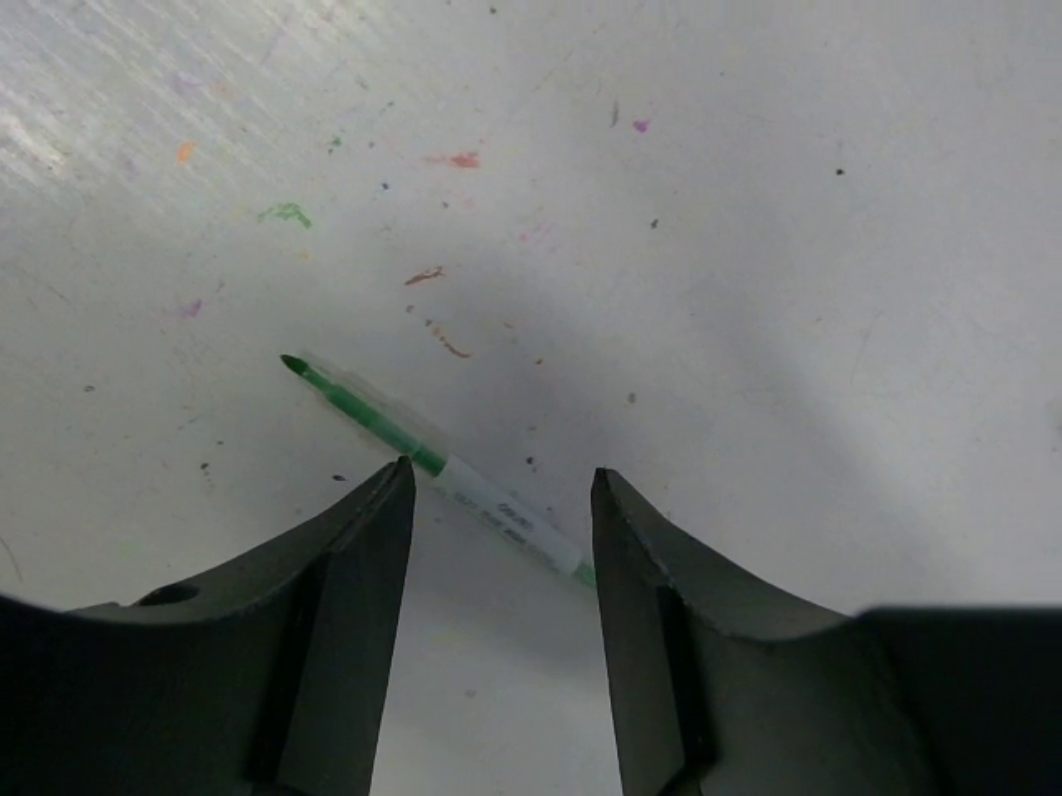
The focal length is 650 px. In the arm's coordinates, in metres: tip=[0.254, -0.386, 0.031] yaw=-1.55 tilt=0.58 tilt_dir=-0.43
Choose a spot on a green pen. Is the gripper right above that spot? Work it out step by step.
Green pen: pixel (375, 418)
Going straight down, the gripper lands at: (484, 443)
Gap right in the picture ≈ -0.027 m
Gap up in the picture ≈ 0.009 m
Picture right, in the arm's axes = (cos(yaw), sin(yaw)) = (cos(-1.55), sin(-1.55)) = (0.021, -1.000)
Picture up, in the arm's axes = (-sin(yaw), cos(yaw)) = (1.000, 0.021)
Move = gap right × picture right + gap up × picture up = -0.027 × (0.021, -1.000) + 0.009 × (1.000, 0.021) = (0.008, 0.027) m
Target = tip + move = (0.254, -0.386) + (0.008, 0.027) = (0.262, -0.359) m
Length of the move = √(0.008² + 0.027²) = 0.028 m
Lined up (within 0.02 m)? 0.028 ≥ 0.02, so no
